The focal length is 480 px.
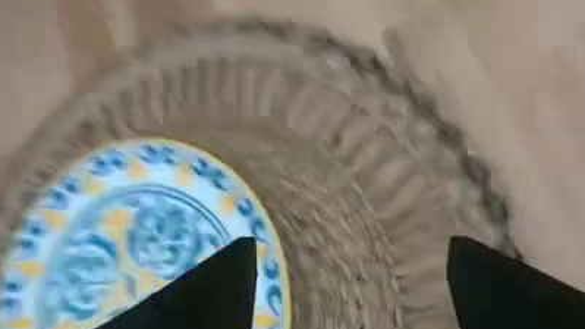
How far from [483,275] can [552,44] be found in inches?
8.74

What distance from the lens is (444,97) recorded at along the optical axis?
27.2cm

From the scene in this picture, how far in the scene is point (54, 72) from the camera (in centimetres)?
37.9

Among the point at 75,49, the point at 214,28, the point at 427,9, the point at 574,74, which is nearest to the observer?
the point at 574,74

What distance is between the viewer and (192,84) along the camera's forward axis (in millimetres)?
331

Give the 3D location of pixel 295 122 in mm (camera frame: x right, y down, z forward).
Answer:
(2, -26, 299)

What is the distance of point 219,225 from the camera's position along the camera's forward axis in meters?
0.28

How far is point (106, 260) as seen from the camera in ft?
1.01

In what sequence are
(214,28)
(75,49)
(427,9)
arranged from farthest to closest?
(75,49) > (214,28) > (427,9)

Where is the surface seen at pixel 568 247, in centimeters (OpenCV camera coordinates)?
(13.9, 4.2, 23.4)

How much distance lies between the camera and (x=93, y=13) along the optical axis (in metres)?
0.38

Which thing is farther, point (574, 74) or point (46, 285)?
point (46, 285)

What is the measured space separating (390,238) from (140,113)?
0.20m

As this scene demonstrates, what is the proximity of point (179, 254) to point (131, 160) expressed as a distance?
2.75 inches

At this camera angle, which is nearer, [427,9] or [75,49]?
[427,9]

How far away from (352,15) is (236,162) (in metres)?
0.12

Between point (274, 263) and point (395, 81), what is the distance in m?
0.13

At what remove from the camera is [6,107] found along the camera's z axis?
38.7cm

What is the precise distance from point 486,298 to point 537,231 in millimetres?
179

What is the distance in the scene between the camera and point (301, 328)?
0.27 meters

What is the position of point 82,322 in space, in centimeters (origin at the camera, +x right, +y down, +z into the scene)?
(-13.2, 10.0, 30.1)

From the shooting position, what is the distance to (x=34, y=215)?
0.33 m

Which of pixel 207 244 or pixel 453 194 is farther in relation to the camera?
pixel 207 244
